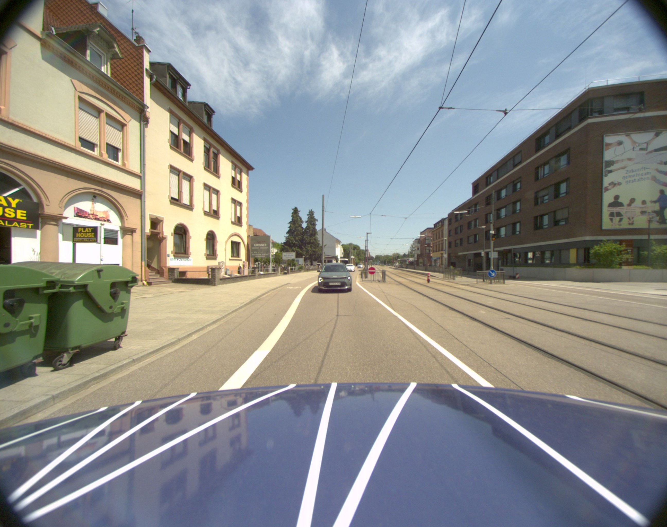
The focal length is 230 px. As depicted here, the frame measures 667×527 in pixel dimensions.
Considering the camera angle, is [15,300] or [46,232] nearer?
[15,300]

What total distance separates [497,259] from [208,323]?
141ft

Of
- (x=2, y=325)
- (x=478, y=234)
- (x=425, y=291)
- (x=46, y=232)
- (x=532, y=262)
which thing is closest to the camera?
(x=2, y=325)

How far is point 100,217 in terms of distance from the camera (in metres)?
10.4

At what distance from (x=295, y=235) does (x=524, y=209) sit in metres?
48.2

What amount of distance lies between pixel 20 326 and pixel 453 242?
207ft

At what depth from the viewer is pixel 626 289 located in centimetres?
1536

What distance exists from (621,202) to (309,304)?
29.4 meters

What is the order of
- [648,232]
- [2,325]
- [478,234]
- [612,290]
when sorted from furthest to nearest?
[478,234] → [648,232] → [612,290] → [2,325]

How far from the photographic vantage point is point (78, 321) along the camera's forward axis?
10.9ft

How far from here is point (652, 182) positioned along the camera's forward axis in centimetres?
2010

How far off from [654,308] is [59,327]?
16708 millimetres

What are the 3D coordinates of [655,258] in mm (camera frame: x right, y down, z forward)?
(26110, -628, 19065)

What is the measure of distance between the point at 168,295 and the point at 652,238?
1427 inches

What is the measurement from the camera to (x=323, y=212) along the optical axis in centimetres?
3648

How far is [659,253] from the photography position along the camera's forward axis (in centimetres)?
1865

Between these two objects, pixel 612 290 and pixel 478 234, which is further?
pixel 478 234

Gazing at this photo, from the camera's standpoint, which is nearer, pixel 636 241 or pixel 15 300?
pixel 15 300

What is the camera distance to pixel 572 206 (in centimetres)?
2259

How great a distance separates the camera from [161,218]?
1346cm

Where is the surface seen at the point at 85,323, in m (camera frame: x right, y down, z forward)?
(-3.59, 0.83, 3.38)

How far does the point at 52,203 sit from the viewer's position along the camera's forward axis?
8.62m

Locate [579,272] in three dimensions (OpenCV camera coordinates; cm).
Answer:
(2187, 58, 2096)
